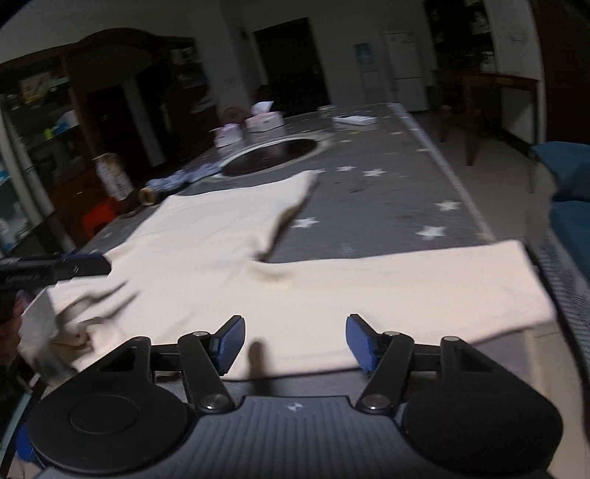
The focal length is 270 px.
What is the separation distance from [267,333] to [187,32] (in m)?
4.787

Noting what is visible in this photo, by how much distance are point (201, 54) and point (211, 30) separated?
0.460 meters

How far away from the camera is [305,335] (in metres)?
0.166

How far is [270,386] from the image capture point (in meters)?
0.147

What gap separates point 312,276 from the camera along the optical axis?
19.9 cm

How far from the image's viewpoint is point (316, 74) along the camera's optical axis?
405.3cm

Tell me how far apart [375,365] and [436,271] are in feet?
0.368

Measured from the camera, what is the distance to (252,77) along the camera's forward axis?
3.851 metres

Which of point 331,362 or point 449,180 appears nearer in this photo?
point 331,362

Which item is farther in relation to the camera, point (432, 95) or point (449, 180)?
point (432, 95)

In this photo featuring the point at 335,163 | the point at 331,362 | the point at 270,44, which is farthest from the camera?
the point at 270,44

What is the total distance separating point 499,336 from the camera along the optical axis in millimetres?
127

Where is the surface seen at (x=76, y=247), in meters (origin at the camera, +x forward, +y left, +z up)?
(1.641, 1.702, 0.060)

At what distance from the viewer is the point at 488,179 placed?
1585mm

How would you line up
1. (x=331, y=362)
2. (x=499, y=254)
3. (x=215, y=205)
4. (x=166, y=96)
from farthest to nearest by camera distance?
(x=166, y=96), (x=215, y=205), (x=499, y=254), (x=331, y=362)

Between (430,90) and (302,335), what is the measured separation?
4744mm

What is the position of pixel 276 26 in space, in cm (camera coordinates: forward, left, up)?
(354.8, 32.7, 400.6)

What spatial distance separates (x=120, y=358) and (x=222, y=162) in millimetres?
673

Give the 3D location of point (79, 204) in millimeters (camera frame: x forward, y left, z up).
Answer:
(1701, 1760, 416)

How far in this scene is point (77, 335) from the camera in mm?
196

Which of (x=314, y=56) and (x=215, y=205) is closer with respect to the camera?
(x=215, y=205)

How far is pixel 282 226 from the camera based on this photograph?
11.62 inches

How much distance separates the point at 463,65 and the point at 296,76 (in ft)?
9.364
